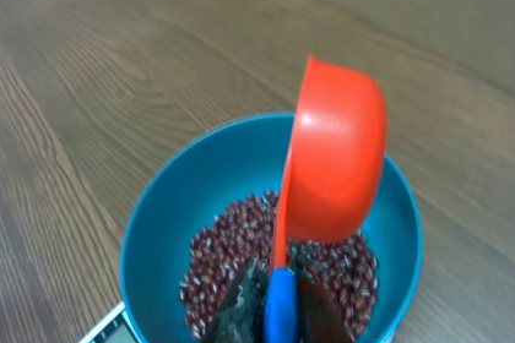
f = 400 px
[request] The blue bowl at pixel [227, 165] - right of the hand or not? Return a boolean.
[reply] False
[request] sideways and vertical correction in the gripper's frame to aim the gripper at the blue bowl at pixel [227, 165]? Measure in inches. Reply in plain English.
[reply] In gripper coordinates, pointing the fingers straight at the blue bowl at pixel [227, 165] calls for a shift of 1.8in left and 2.6in down.
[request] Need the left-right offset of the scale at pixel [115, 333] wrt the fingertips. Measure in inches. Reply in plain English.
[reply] The off-center distance of the scale at pixel [115, 333] from the gripper centerline is 4.9in left.
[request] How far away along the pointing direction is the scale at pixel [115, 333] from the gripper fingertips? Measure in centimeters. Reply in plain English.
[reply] The approach-axis offset between the TCP and the scale at pixel [115, 333] is 12.6cm.
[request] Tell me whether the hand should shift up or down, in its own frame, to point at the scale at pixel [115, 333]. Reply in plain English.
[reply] In the gripper's own frame, the vertical direction toward the scale at pixel [115, 333] is down.
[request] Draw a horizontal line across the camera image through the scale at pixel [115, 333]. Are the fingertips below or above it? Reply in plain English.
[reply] In the camera image, the fingertips are above the scale at pixel [115, 333].
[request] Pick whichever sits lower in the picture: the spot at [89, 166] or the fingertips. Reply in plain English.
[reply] In the picture, the fingertips appear lower than the spot at [89, 166].
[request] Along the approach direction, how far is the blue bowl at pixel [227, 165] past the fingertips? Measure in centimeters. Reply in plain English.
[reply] In the pointing direction, the distance still to close between the jaws and the blue bowl at pixel [227, 165] is 18.5cm.
